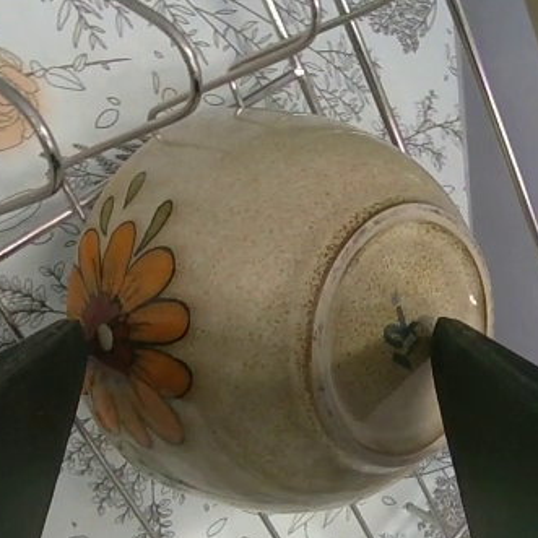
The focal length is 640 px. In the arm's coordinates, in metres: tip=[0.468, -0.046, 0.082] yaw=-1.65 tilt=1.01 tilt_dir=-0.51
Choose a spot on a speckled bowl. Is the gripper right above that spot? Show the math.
Speckled bowl: at (278, 319)
Where the gripper would land: (256, 334)
Error right in the image ≈ -0.012 m (measured in the arm's xy plane; from this camera angle, the point appears right of the landing spot)
Error up in the image ≈ 0.007 m
Image right, in the arm's axes = (cos(yaw), sin(yaw)) = (cos(-1.65), sin(-1.65)) = (-0.079, -0.997)
Image up, in the arm's axes = (-sin(yaw), cos(yaw)) = (0.997, -0.079)
Move = error right × image right + error up × image up = -0.012 × (-0.079, -0.997) + 0.007 × (0.997, -0.079) = (0.008, 0.011) m
Goal = tip + move = (0.468, -0.046) + (0.008, 0.011) = (0.476, -0.035) m
Distance to move = √(0.008² + 0.011²) = 0.014 m
Lined up (within 0.02 m)? 0.014 < 0.02, so yes
